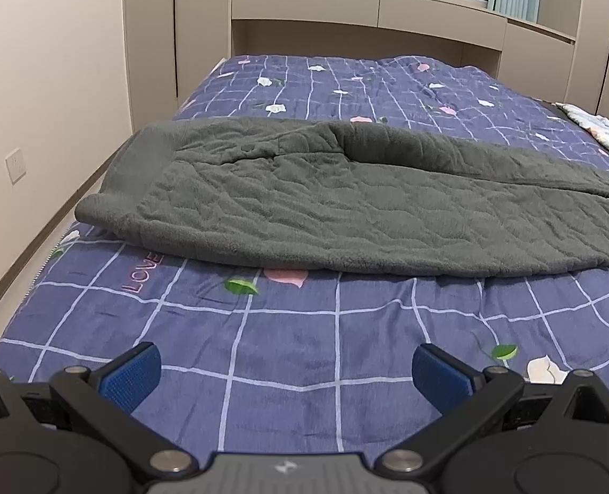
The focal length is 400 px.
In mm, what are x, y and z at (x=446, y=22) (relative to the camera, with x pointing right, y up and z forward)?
(686, 1069, 1575)

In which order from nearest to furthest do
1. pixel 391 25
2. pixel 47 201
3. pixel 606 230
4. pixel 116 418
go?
pixel 116 418 < pixel 606 230 < pixel 47 201 < pixel 391 25

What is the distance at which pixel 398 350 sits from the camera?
0.834 feet

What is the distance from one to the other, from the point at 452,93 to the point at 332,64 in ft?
1.362

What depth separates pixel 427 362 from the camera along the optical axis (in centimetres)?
12.6

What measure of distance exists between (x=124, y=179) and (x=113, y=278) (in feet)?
0.418

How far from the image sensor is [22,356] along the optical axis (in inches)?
8.65

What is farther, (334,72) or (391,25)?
(391,25)

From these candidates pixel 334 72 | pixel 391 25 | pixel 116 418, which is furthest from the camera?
pixel 391 25

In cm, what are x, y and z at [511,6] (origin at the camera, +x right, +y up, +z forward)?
(127.3, 145.5, 182.4)

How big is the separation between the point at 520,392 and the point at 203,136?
0.499m

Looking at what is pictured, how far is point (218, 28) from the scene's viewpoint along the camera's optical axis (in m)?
1.610

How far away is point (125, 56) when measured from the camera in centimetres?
164.0

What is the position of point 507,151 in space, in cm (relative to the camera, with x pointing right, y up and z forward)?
(32.3, 15.2, 55.5)

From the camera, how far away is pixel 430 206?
0.412 metres

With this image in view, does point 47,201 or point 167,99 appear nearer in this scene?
point 47,201

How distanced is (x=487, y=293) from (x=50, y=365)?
35.3 centimetres

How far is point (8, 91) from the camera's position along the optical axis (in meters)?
0.895

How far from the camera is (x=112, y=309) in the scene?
0.873ft

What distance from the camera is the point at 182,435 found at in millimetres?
193

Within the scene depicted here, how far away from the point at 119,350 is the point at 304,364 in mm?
123

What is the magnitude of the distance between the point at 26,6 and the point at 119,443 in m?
1.434

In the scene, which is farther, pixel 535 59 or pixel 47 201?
pixel 535 59
